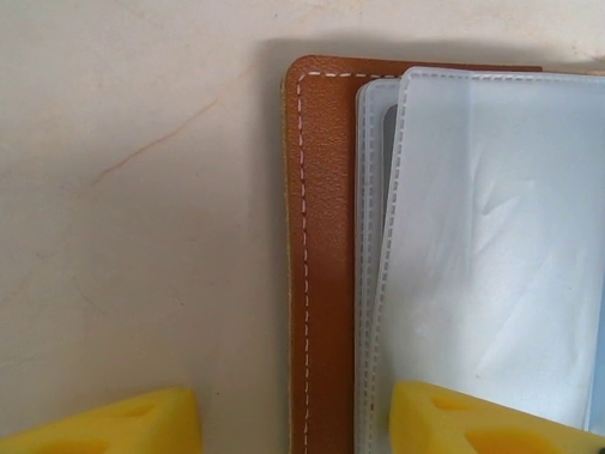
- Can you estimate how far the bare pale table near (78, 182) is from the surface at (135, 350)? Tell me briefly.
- Estimated: 3.2 centimetres.
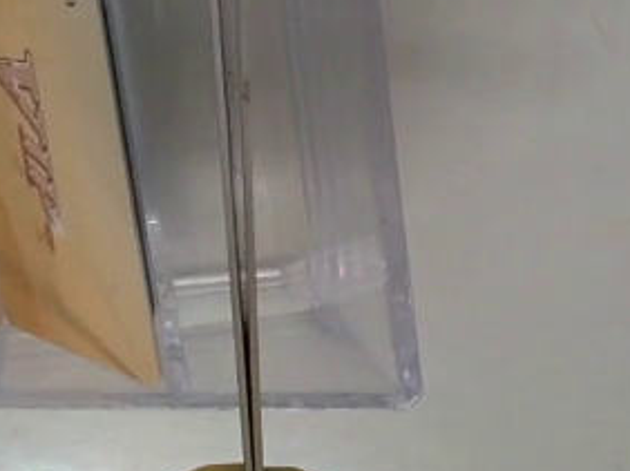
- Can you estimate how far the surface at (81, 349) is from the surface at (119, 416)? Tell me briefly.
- Estimated: 5.3 centimetres.
